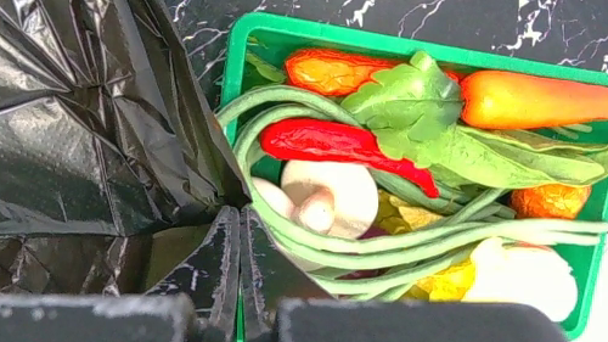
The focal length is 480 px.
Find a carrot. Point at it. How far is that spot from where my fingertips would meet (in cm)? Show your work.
Where the fingertips would meet: pixel (241, 220), depth ≈ 14.9 cm
Carrot: pixel (500, 99), depth ≈ 35.9 cm
Ahead = object depth − fingertip depth = 35.9 − 14.9 = 21.0 cm
Right of the fingertips ≈ 19.4 cm
Down from the fingertips ≈ -6.4 cm
Total distance = √(ahead² + right² + down²) = √(21.0² + 19.4² + (-6.4)²) = 29.3 cm
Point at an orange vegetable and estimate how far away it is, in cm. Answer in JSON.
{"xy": [553, 201], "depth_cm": 40.2}
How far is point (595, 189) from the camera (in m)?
0.427
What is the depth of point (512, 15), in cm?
44.2
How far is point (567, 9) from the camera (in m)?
0.457
